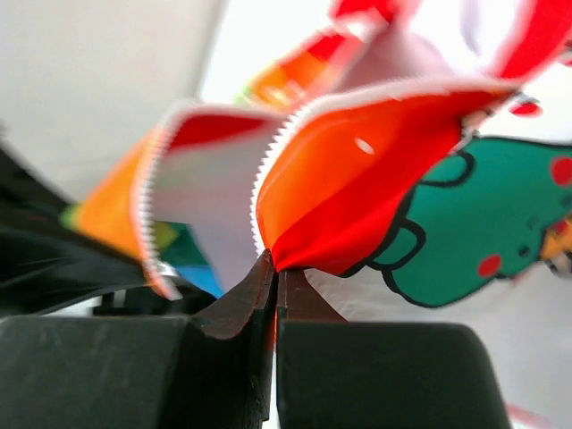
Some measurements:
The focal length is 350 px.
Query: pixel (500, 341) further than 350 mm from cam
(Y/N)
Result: N
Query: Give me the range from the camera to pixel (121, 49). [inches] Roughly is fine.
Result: 25
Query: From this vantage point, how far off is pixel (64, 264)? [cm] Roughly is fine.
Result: 17
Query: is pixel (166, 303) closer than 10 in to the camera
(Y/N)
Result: N
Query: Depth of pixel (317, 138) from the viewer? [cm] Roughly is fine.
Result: 14
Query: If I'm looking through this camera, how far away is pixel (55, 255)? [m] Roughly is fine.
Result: 0.17
